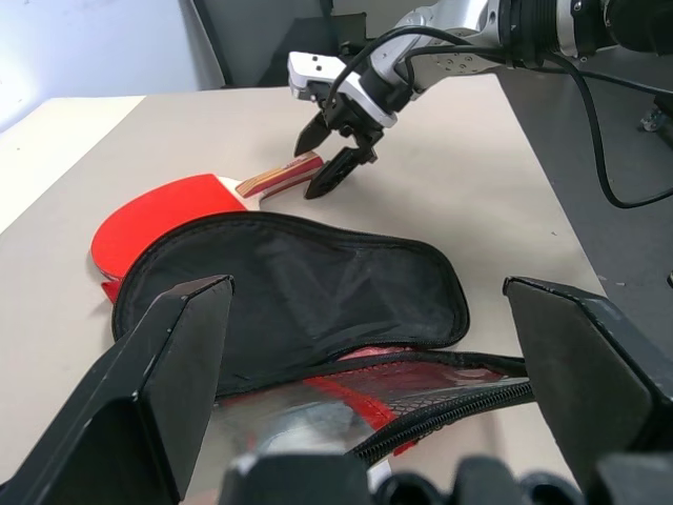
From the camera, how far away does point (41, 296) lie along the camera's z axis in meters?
0.37

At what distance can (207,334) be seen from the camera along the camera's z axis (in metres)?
0.08

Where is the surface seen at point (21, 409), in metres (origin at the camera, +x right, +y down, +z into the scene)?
(-0.223, 0.109, 0.291)

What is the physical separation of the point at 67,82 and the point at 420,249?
80.7 cm

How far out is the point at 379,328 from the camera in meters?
0.29

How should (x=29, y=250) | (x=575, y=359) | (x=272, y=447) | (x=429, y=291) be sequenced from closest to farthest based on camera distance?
(x=575, y=359) < (x=272, y=447) < (x=429, y=291) < (x=29, y=250)

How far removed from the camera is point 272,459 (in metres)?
0.05

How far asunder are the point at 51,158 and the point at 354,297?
1.720 feet

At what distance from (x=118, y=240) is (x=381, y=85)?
29.2cm

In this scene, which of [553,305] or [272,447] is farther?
[272,447]

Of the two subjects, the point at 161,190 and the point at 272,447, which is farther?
the point at 161,190

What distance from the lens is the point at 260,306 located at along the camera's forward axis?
0.32 m

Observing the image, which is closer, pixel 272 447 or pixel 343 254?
pixel 272 447

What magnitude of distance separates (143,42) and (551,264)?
1.00m

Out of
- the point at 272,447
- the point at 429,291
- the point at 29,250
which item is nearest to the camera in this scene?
the point at 272,447

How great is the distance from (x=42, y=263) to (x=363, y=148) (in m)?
0.34

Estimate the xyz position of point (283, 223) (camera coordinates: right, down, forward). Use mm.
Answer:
(-48, -30, 380)

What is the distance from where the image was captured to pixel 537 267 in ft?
1.12

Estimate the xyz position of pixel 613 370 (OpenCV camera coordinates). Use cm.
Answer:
(4.5, 1.8, 6.5)

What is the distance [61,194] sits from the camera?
0.50 meters

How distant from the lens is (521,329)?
0.10m

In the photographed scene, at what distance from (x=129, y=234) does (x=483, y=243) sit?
338 millimetres

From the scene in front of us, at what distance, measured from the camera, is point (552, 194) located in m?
0.41
